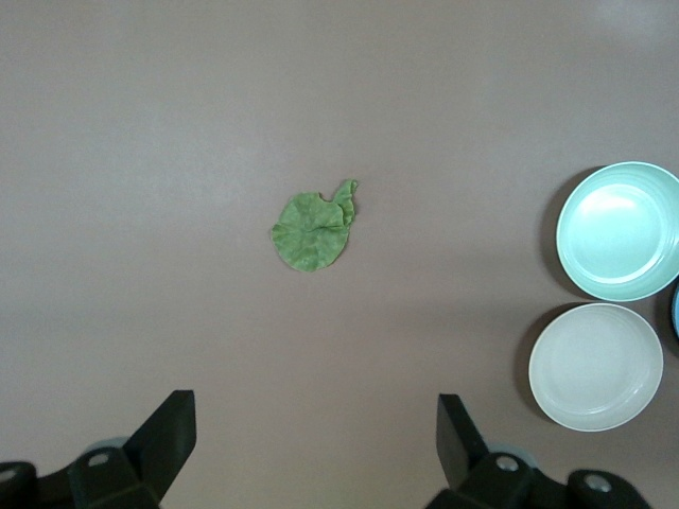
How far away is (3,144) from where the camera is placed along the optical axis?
585 millimetres

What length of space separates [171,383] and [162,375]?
17mm

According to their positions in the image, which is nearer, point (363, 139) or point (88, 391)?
point (363, 139)

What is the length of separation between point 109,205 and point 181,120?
0.16 meters

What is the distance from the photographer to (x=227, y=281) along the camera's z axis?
0.61 meters

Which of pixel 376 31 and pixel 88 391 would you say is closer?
pixel 376 31

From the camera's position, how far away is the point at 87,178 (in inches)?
23.29

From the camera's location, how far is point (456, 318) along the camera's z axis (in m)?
0.62

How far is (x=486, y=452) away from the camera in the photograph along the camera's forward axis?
0.380 feet

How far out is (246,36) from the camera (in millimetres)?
567

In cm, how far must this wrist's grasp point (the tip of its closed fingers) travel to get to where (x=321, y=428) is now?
51.7

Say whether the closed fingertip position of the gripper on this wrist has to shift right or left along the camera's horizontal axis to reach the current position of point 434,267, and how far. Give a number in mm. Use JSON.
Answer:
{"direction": "right", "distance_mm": 146}

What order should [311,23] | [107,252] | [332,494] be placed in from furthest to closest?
[332,494], [107,252], [311,23]

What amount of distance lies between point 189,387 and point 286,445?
0.581 feet

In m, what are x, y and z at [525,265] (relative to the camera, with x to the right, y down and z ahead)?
(0.271, 0.010, 0.608)

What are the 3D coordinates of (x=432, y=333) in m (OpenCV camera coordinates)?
(0.135, 0.112, 0.621)

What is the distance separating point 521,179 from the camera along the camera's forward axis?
0.59 meters

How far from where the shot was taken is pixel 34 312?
2.023 feet

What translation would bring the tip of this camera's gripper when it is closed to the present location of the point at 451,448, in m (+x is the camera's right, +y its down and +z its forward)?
(0.045, -0.002, -0.035)

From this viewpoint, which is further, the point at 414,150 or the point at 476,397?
the point at 476,397

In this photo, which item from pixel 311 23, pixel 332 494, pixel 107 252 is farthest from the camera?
pixel 332 494

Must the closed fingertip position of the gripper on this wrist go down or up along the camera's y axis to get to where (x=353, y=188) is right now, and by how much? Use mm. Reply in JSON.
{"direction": "up", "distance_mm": 163}

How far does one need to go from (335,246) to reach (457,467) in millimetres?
482

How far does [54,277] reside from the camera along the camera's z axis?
0.61 metres

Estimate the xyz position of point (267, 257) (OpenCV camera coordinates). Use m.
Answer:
(-0.110, -0.003, 0.606)

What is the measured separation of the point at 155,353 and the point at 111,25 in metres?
0.47

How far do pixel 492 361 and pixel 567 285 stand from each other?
6.23 inches
